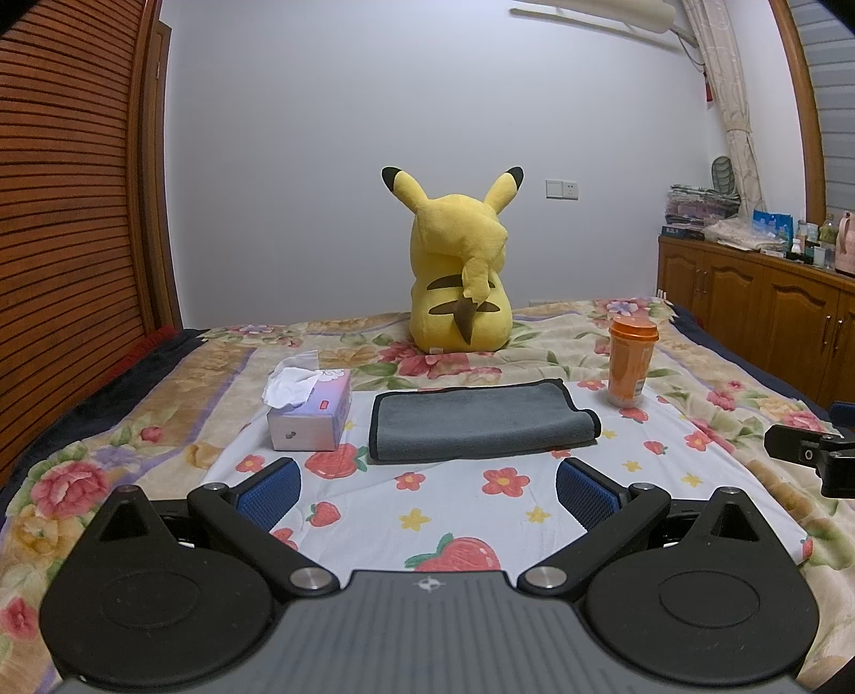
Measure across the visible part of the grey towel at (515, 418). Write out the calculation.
Physical size ≈ 29.7 cm
Opposite edges: (370, 430), (594, 412)
Apparent size = √((594 − 370)² + (430 − 412)²) = 225 px
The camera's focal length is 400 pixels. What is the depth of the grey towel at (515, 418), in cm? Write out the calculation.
Distance from the camera = focal length × physical size / apparent size = 400 × 29.7 / 225 = 52.8 cm
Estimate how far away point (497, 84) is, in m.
1.50
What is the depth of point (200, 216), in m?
1.61
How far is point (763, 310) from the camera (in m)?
1.13
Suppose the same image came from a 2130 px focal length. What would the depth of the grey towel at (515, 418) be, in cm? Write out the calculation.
Distance from the camera = focal length × physical size / apparent size = 2130 × 29.7 / 225 = 281.2 cm
